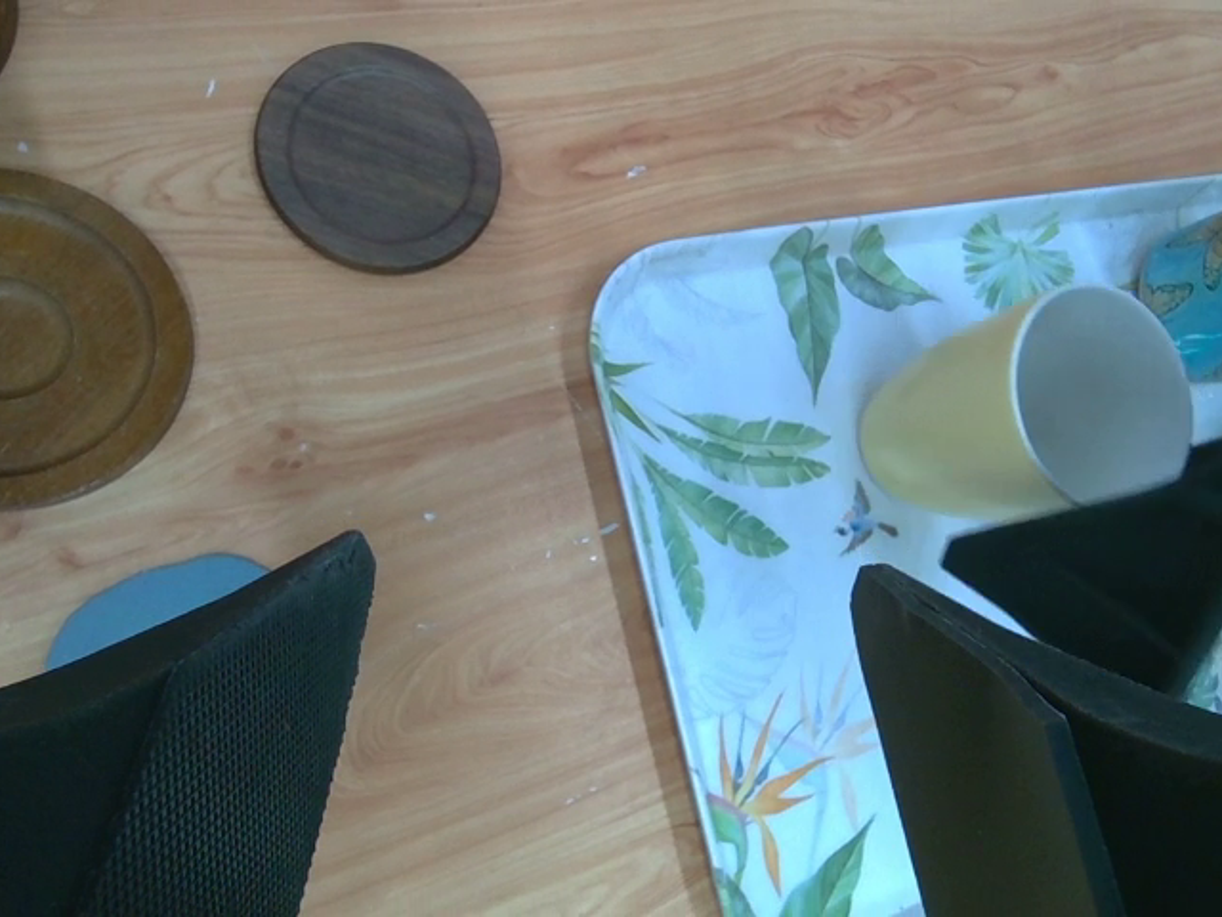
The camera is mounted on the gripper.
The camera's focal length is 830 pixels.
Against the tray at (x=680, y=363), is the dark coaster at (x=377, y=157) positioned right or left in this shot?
left
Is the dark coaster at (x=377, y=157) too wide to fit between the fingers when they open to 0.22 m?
no
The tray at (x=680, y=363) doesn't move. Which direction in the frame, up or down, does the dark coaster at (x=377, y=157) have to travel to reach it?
down
